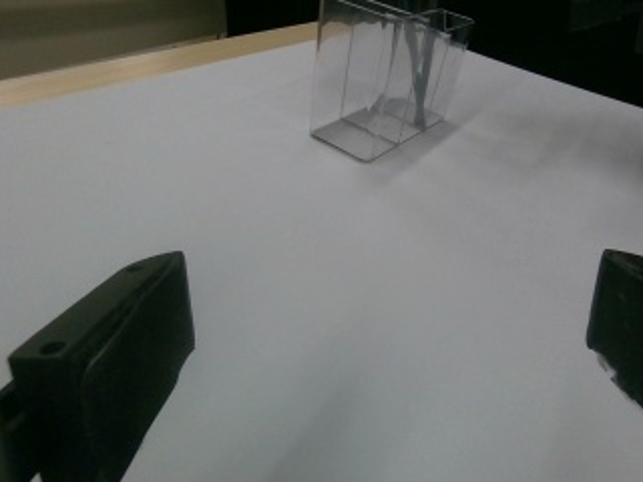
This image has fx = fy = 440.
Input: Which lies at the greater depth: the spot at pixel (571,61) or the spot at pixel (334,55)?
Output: spot at pixel (571,61)
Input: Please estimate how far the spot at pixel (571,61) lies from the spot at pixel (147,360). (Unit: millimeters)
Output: 976
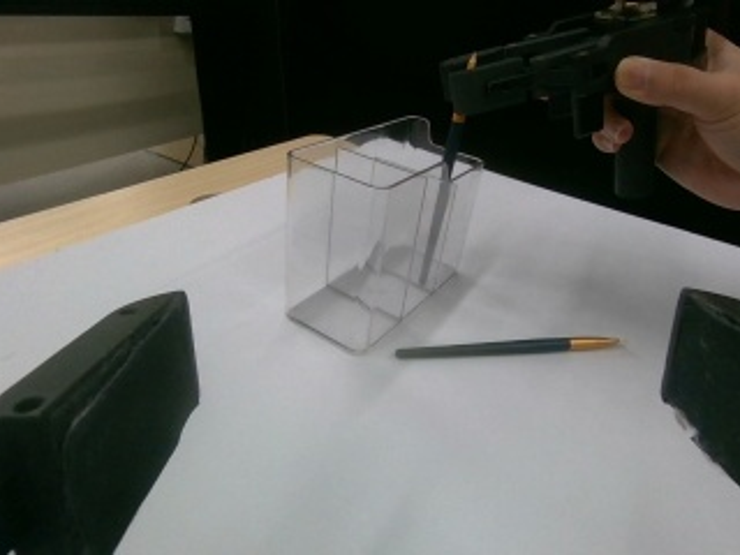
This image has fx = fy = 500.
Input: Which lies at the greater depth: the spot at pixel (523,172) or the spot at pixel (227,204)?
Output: spot at pixel (523,172)
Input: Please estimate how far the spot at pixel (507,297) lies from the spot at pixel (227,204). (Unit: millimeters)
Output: 240
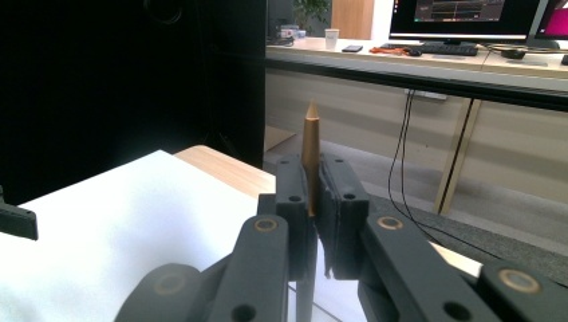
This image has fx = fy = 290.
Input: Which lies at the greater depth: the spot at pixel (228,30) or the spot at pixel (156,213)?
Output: spot at pixel (228,30)
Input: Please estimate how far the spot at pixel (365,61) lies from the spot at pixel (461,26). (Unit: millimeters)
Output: 495
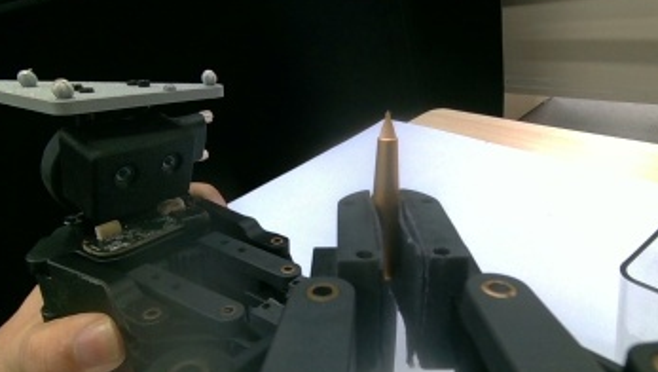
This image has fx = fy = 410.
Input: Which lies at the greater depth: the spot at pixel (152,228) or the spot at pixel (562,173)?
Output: spot at pixel (562,173)
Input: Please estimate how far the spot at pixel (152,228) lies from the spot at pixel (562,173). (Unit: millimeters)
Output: 365
